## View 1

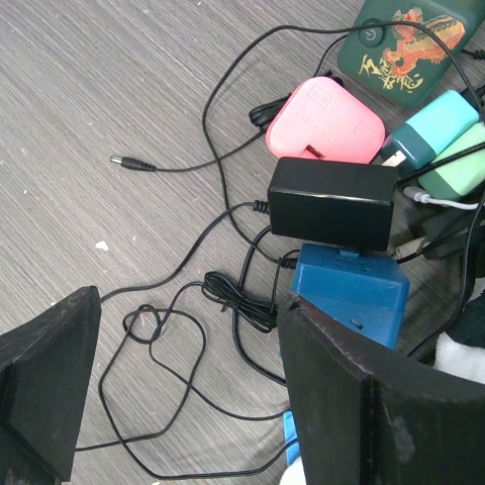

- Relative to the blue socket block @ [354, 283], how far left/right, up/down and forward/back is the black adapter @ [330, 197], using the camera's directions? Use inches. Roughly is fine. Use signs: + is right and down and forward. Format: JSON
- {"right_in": 0, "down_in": -2, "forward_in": 0}
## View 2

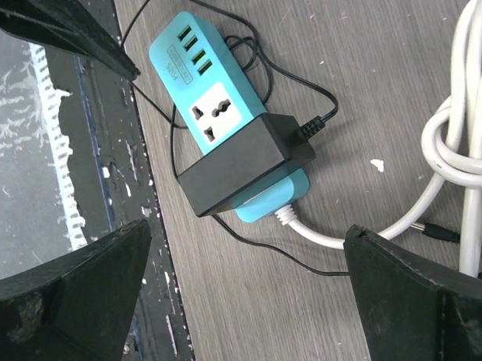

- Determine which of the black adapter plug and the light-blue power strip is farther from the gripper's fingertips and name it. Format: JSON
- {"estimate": "light-blue power strip"}
